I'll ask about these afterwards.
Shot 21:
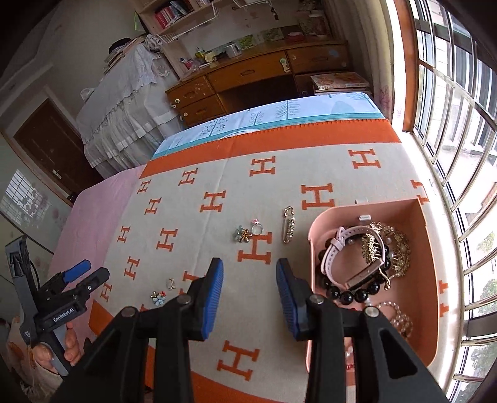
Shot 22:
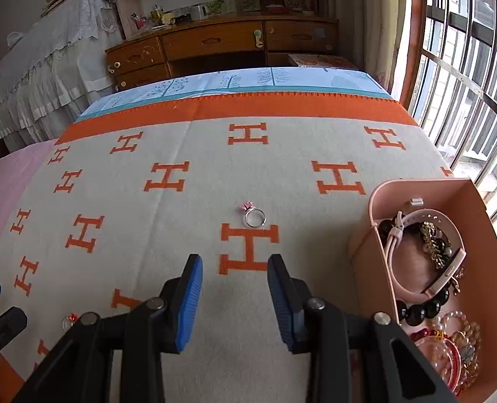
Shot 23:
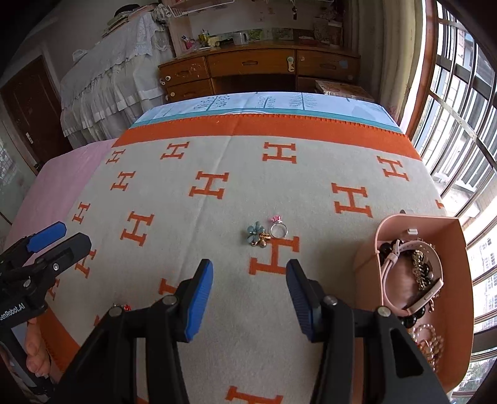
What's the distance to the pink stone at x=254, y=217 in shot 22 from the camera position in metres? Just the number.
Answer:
0.187
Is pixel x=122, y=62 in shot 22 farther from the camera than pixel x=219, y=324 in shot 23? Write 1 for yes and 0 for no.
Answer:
1
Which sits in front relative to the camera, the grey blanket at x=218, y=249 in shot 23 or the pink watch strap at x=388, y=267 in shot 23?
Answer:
pink watch strap
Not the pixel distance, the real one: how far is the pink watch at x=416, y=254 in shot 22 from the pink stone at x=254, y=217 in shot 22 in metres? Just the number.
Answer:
0.143
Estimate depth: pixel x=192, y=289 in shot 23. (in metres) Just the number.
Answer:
0.084
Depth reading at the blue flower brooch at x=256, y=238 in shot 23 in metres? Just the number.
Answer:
0.172
